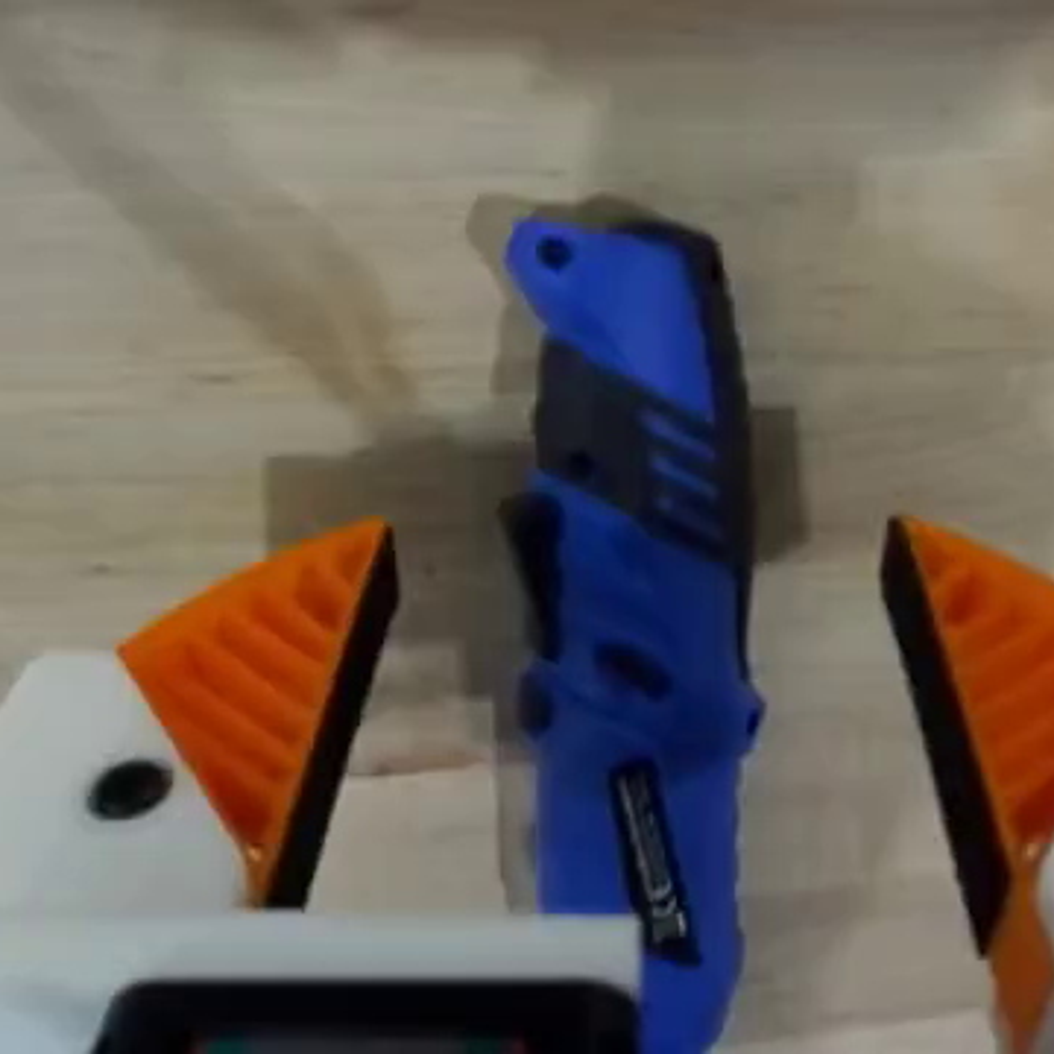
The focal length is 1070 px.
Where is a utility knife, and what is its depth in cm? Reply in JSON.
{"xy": [636, 704], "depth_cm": 22.3}
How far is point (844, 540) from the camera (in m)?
0.265
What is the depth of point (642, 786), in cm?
22.4
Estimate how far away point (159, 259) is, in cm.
22.7
